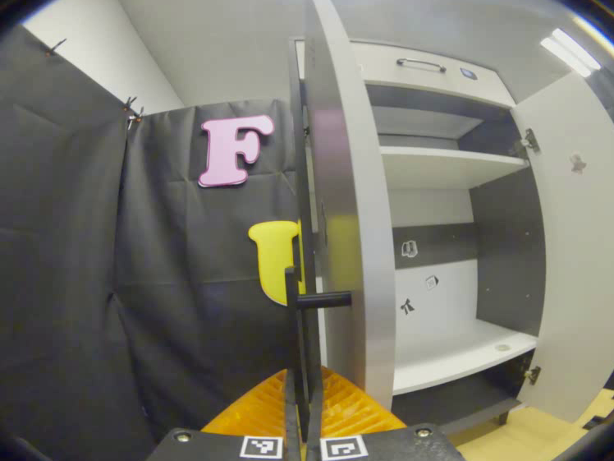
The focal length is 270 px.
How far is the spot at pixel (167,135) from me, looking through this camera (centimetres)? ~84.1 cm
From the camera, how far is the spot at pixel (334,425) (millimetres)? ~80 mm
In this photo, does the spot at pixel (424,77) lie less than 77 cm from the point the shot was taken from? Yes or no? Yes
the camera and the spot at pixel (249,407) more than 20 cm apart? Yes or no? No
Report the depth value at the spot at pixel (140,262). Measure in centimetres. ~74.9 cm
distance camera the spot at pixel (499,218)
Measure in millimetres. ~529 mm
